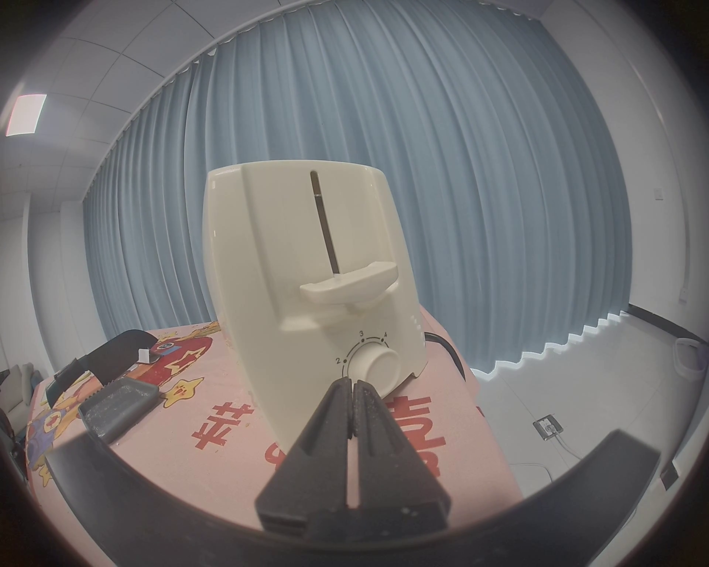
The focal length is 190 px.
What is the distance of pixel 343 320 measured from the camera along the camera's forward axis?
0.320 feet

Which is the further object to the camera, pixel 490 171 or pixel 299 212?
pixel 490 171

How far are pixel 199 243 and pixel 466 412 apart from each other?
4.462ft

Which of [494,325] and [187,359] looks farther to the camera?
[494,325]

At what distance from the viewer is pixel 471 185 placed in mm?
775

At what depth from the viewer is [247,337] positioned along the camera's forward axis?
7.7cm

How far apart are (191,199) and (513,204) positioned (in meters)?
1.813

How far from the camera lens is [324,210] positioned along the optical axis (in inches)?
3.97

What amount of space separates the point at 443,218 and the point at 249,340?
0.941 m

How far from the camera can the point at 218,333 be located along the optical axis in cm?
35.7

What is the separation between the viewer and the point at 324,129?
805 millimetres

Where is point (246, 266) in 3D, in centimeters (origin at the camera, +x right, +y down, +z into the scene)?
(-4.6, -0.7, 7.6)

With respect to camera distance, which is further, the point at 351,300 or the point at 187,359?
the point at 187,359

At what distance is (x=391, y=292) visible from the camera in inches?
4.62

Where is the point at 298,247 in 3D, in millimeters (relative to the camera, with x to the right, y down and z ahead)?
(-27, -17, 90)

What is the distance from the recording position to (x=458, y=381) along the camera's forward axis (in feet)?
0.397

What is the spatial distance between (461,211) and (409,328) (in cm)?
91.1

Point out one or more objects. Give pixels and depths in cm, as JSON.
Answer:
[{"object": "round dial", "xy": [365, 363], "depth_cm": 9.3}, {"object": "lever", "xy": [346, 283], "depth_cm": 7.8}]
